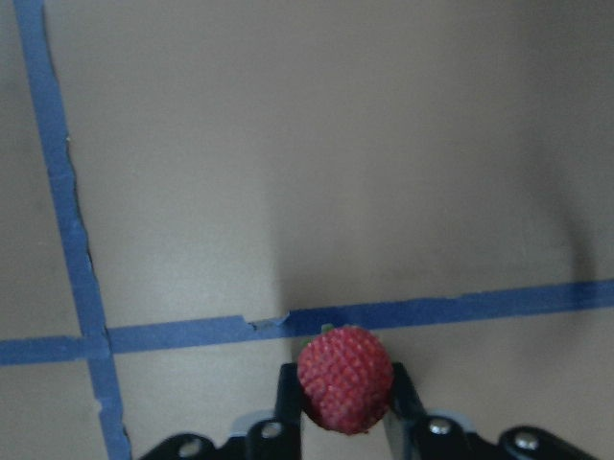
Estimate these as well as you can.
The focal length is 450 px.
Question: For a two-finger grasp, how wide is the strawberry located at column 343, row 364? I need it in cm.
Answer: 2.8 centimetres.

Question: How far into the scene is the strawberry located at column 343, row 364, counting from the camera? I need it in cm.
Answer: 13.4 centimetres.

